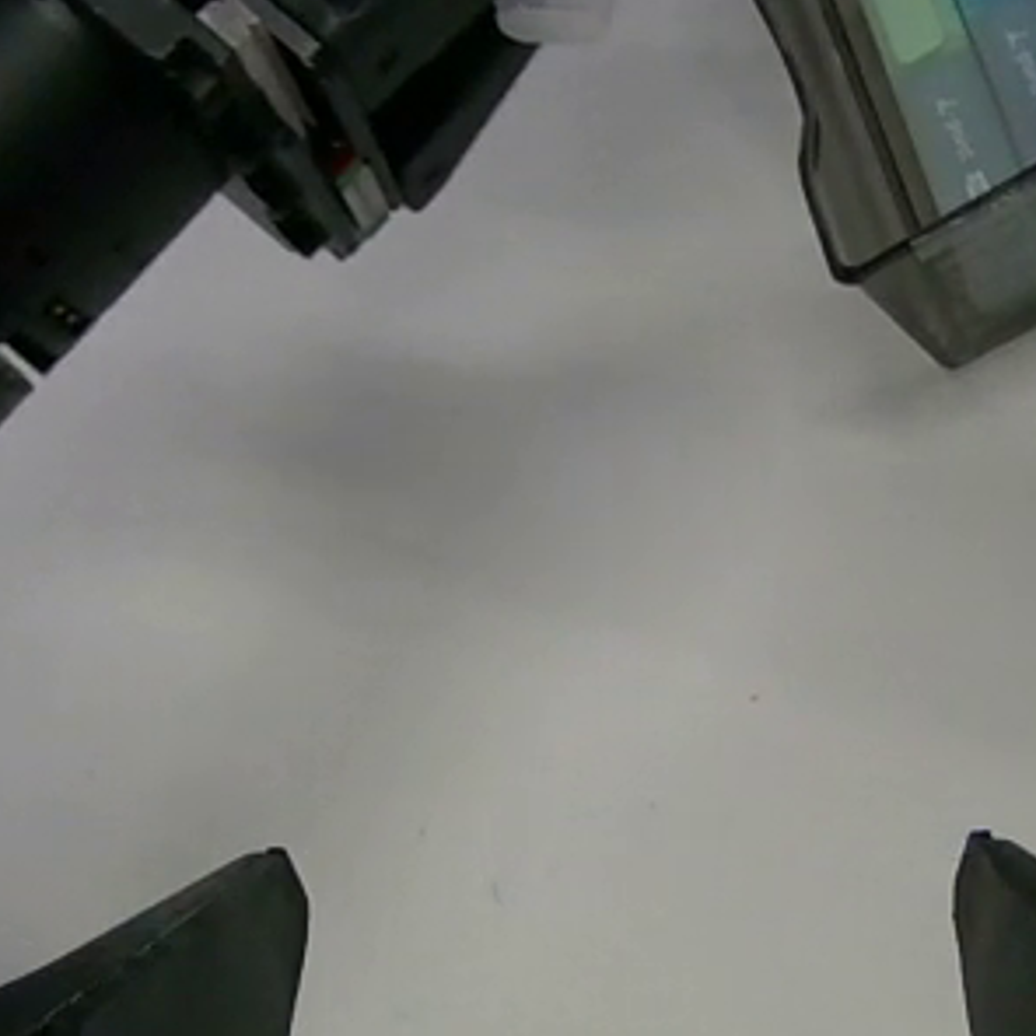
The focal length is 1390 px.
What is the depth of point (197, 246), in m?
0.55
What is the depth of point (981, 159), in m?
0.35
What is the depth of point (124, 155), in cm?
24.3
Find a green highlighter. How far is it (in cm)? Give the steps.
Location: (936, 75)
Edges: (892, 86), (973, 55)
Apparent size = √((973 − 892)² + (86 − 55)²) = 87 px
True size ≈ 2.2 cm
Depth = focal length × true size ÷ apparent size = 1390 × 2.2 ÷ 87 = 35.1 cm
